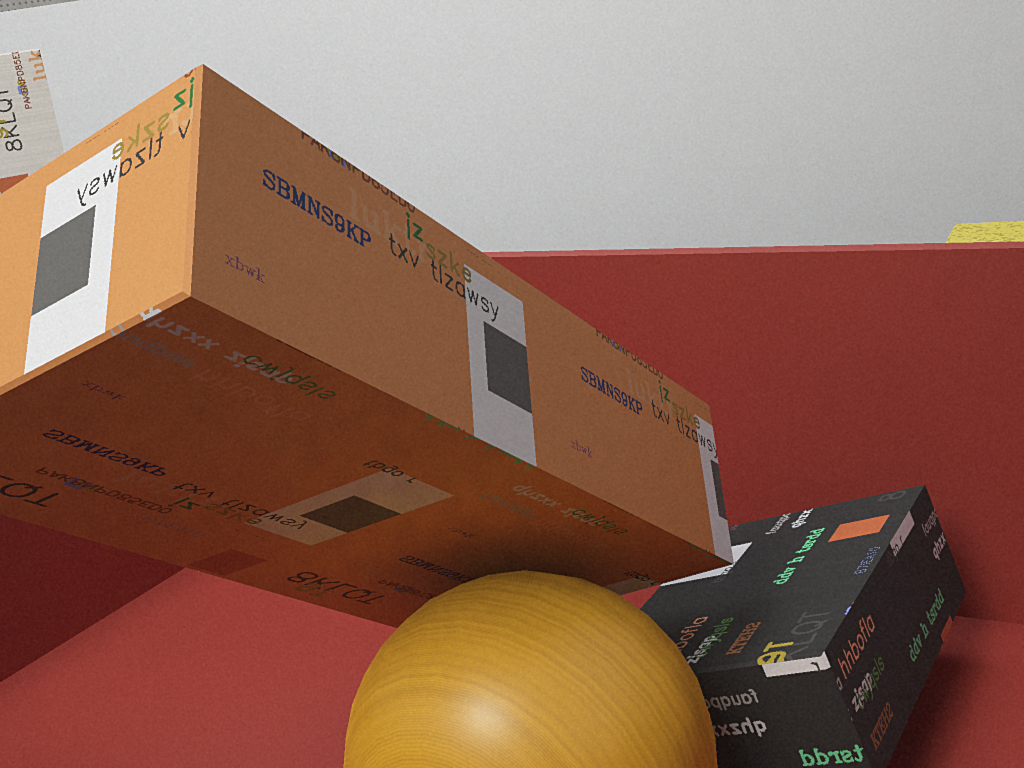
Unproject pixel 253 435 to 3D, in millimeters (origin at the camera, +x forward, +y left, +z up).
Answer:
(218, 45, -9)

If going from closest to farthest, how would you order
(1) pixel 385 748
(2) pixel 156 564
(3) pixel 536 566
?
(1) pixel 385 748 → (3) pixel 536 566 → (2) pixel 156 564

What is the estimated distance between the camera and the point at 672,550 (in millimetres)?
287

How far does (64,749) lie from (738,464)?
0.759 ft

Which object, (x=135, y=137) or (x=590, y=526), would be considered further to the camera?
(x=590, y=526)

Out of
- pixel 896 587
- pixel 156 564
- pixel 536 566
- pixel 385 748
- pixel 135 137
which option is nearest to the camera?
pixel 135 137

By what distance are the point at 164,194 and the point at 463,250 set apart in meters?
0.07

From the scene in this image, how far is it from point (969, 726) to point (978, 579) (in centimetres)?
6.1

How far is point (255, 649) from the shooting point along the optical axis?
1.427 ft

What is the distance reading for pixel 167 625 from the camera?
462 millimetres

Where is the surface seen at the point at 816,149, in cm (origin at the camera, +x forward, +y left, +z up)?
(94.3, -22.8, 17.6)

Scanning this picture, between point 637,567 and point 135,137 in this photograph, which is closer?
point 135,137

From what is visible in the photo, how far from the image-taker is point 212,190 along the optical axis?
7.38 inches

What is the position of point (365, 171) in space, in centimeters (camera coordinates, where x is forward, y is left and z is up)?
(97.3, 11.3, 16.4)

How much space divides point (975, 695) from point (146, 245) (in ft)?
0.88

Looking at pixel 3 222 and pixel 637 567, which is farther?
pixel 637 567

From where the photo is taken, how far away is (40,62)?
66.9cm

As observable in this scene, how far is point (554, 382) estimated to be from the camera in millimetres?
255

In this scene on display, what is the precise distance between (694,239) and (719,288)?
0.58m

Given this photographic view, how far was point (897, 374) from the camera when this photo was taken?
1.237 ft

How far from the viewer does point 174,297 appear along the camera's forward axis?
0.582 ft

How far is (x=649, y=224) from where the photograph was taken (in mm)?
970

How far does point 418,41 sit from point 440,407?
0.77 m
